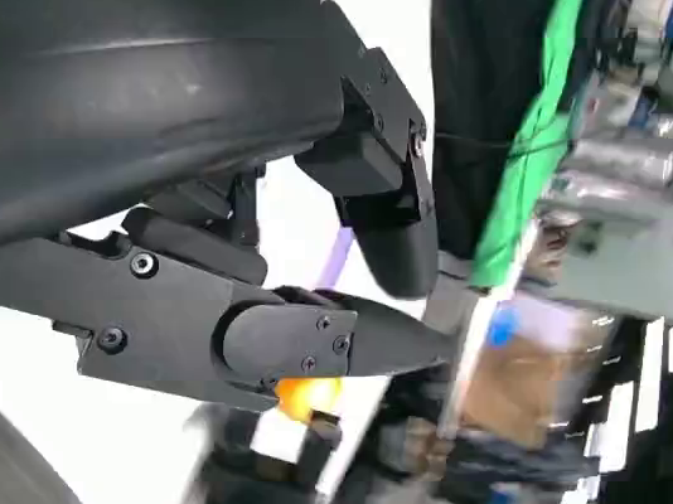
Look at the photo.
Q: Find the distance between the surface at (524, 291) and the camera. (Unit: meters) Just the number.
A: 3.889
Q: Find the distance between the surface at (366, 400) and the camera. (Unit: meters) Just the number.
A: 0.706
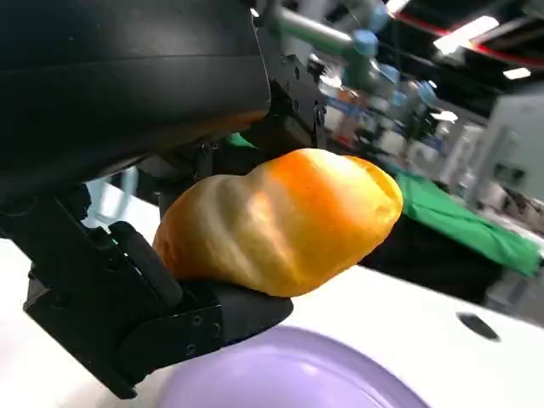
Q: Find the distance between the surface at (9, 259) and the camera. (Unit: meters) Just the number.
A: 0.250
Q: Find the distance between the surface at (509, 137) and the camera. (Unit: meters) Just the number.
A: 1.121
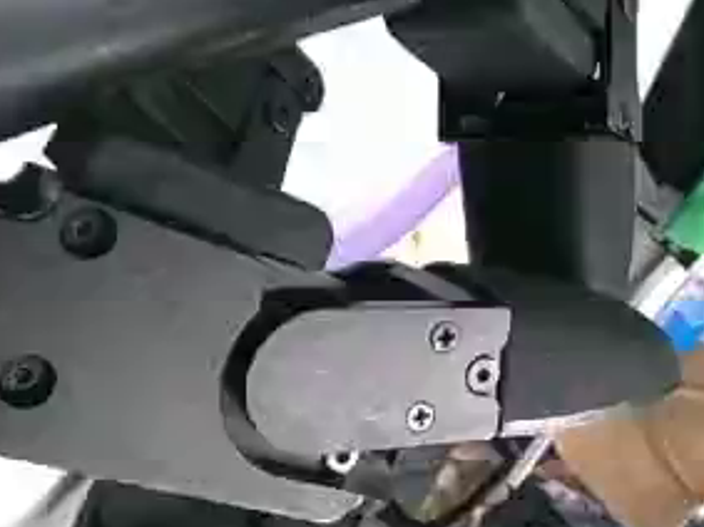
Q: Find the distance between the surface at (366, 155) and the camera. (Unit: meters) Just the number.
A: 0.381
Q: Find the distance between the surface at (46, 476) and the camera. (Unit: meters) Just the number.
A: 0.356
